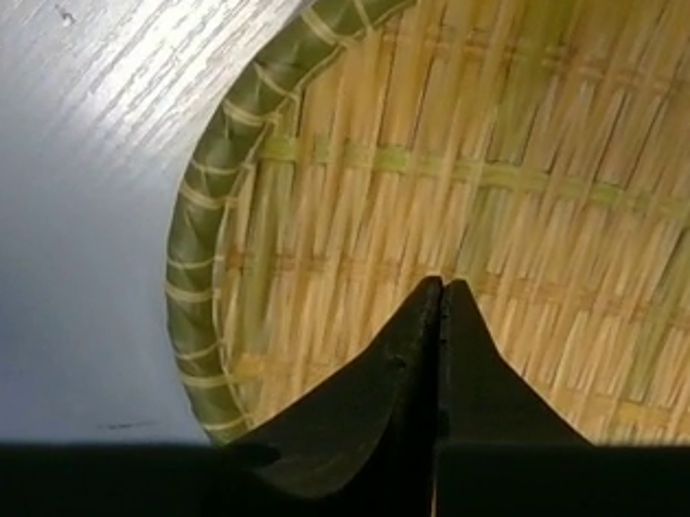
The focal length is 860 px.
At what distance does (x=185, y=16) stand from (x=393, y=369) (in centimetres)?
10.1

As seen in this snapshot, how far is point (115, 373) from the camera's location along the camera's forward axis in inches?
8.72

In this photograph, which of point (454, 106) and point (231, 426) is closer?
point (454, 106)

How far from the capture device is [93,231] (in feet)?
0.66

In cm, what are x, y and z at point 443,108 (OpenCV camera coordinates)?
(1.9, -2.9, 16.3)

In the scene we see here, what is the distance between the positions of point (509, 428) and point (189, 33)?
11.9 centimetres

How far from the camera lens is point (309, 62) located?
15.3 cm

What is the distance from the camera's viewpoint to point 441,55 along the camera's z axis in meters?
0.15

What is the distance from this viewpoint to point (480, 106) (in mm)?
161

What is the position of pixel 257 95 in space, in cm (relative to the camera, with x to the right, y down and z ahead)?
(-1.5, -2.9, 15.6)

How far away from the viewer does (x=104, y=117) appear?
18.6 centimetres

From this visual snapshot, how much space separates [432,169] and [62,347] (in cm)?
10.4

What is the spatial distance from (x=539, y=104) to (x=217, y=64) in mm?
66

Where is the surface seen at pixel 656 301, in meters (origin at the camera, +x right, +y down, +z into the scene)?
(0.069, 0.010, 0.184)

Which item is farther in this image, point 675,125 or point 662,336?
point 662,336

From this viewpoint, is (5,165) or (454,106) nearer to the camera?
(454,106)

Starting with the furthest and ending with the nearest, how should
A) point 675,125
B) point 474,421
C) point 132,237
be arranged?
point 132,237 → point 675,125 → point 474,421

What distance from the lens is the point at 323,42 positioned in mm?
149

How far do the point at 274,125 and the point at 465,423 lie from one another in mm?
93

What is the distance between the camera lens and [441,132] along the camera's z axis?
0.17 metres

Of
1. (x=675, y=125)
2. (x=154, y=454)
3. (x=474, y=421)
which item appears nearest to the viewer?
(x=154, y=454)

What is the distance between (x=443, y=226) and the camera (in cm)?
17.5
